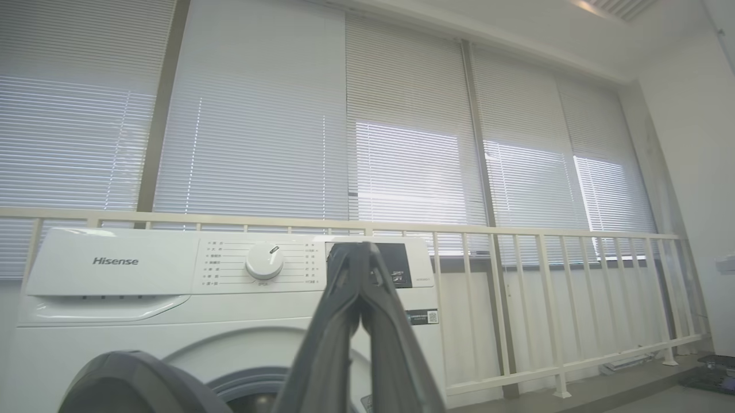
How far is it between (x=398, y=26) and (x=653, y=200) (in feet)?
7.761

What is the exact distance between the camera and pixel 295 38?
1.535 metres

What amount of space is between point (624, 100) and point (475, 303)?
2337 millimetres

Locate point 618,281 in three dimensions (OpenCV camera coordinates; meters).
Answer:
(1.538, 0.494, 1.690)

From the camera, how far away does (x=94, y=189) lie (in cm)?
107.7

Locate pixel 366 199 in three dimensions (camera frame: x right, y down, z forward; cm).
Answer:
(-0.4, -0.6, 144.3)

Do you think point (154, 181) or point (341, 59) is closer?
point (154, 181)

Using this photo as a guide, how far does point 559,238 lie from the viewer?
5.341 ft

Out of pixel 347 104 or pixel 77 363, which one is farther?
pixel 347 104

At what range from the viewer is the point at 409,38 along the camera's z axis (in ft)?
5.845

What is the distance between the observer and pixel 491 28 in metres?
1.884

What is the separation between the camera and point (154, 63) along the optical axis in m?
1.281

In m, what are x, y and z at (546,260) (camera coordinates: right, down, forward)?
(0.982, 0.329, 1.539)

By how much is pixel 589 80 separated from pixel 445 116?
1.548 metres

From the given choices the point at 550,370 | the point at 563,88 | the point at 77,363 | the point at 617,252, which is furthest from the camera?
the point at 563,88

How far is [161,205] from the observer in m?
1.142

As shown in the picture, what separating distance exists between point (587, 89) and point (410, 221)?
79.34 inches

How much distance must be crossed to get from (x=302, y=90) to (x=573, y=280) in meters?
1.833

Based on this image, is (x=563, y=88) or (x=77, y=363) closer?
(x=77, y=363)

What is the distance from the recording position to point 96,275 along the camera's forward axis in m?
0.340

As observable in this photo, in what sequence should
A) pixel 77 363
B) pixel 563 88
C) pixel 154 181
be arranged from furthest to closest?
pixel 563 88 > pixel 154 181 > pixel 77 363

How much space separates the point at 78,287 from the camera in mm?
329

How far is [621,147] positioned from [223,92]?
9.437 ft
